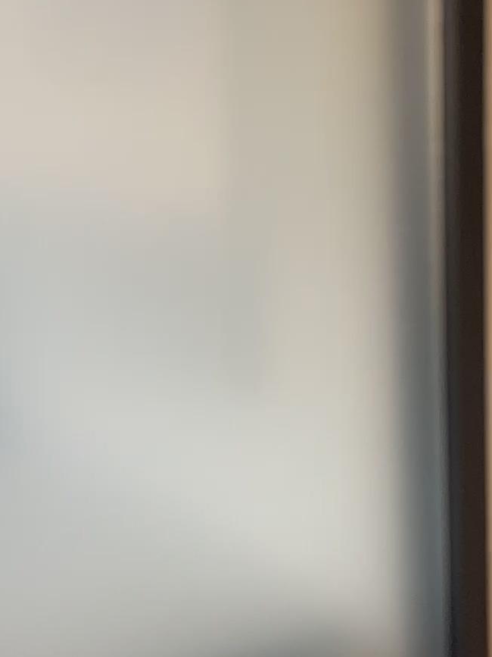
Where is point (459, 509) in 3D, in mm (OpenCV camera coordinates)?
(271, 230, 1541)

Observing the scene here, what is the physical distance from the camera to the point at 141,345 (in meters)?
1.26

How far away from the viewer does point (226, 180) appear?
1.28m

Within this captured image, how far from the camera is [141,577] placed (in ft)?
4.30

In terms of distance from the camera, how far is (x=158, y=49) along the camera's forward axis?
1214mm

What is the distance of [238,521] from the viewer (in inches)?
53.9

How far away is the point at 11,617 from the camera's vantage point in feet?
4.04

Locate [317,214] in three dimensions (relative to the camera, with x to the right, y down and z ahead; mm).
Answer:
(81, -128, 1360)

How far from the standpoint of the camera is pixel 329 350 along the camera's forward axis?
1397 mm

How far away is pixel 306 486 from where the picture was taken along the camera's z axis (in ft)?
4.65

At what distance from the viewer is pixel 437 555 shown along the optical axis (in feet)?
5.12
